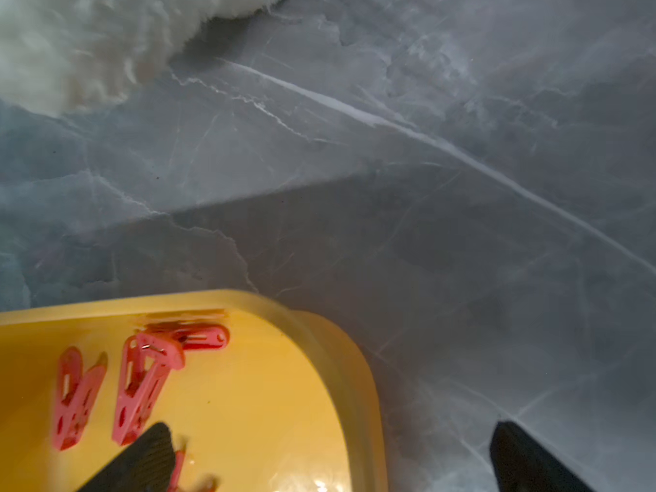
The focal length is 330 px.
How far apart, point to point, are the spot at (315, 449) and the spot at (279, 217), in centimeters?
11.0 centimetres
Give me the range from the camera to the spot at (315, 449). Measure in centimeters.
15.4 centimetres
Checking: how far is the spot at (361, 310) from my camera right now, in centimeters?
15.9 centimetres
How far away does the spot at (58, 91) sit from the point where this was shot, in centimeters?
10.8 centimetres
